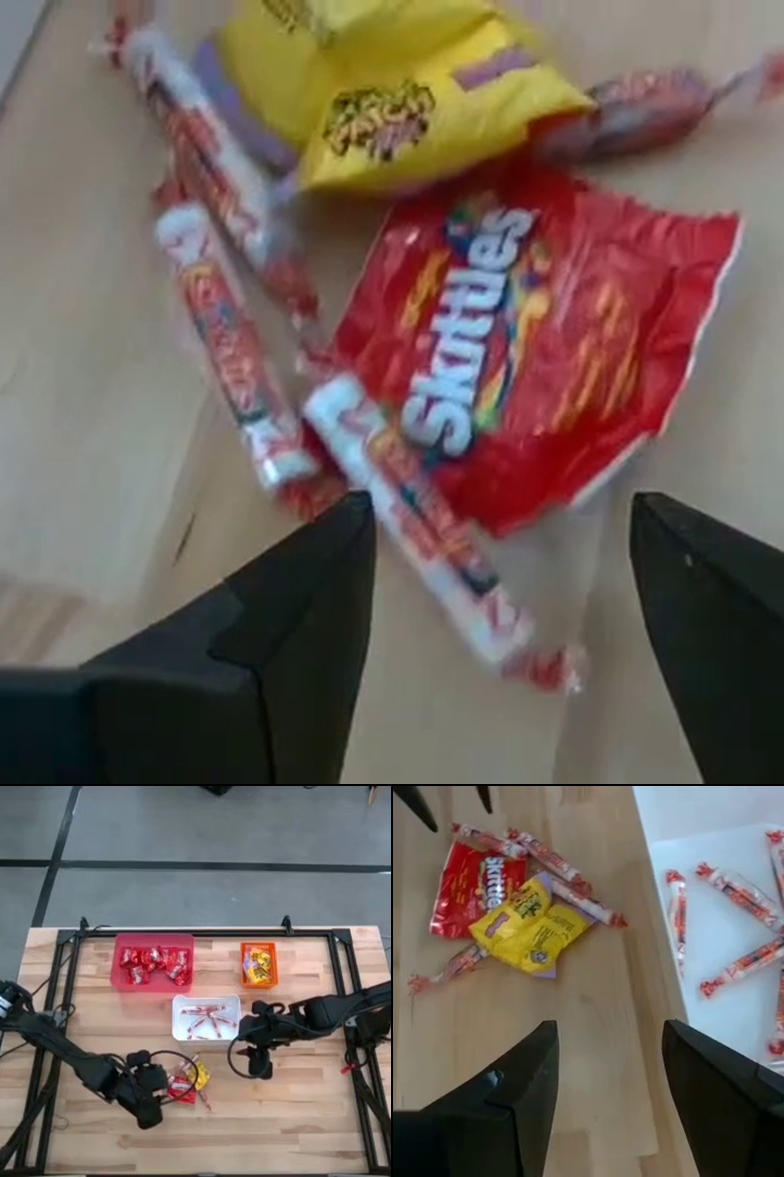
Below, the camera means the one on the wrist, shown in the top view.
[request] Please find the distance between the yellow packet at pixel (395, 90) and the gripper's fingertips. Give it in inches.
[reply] 3 inches.
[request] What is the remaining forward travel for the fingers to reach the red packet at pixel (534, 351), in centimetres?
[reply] 4 centimetres more.
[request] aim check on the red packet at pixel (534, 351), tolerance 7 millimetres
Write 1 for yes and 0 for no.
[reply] 0
